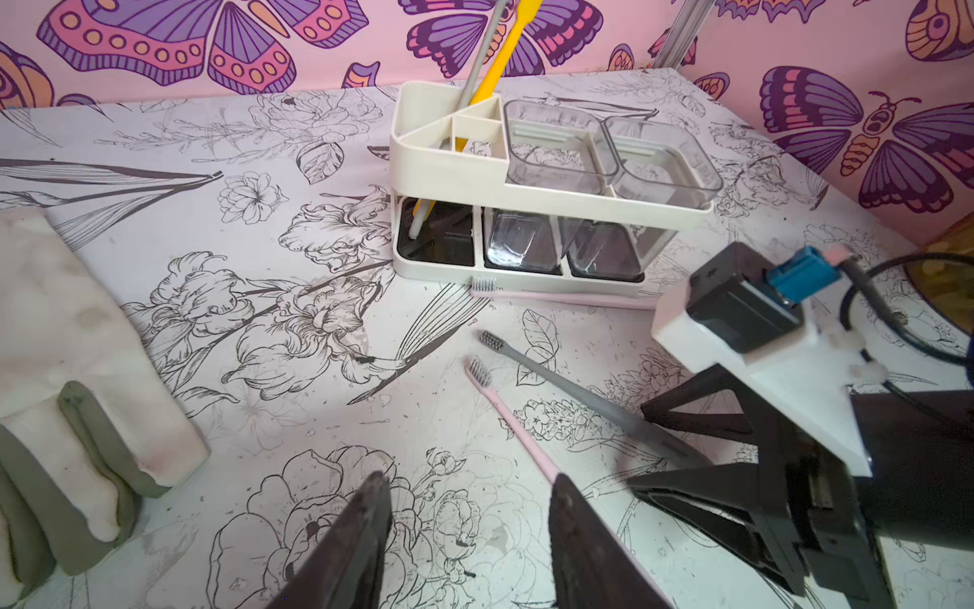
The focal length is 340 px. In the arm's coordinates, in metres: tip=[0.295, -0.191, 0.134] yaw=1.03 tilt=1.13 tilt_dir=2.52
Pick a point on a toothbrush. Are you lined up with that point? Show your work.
Toothbrush: pixel (654, 436)
Where the gripper would land if it went straight down: (436, 535)
Error right in the image ≈ 0.150 m
Error up in the image ≈ 0.056 m
Image right, in the arm's axes = (cos(yaw), sin(yaw)) = (cos(1.03), sin(1.03)) = (0.515, 0.857)
Image up, in the arm's axes = (-sin(yaw), cos(yaw)) = (-0.857, 0.515)
Move = error right × image right + error up × image up = 0.150 × (0.515, 0.857) + 0.056 × (-0.857, 0.515) = (0.029, 0.157) m
New position = tip + move = (0.295, -0.191) + (0.029, 0.157) = (0.324, -0.034) m
Length of the move = √(0.029² + 0.157²) = 0.160 m
Lined up (within 0.02 m)? 0.160 ≥ 0.02, so no
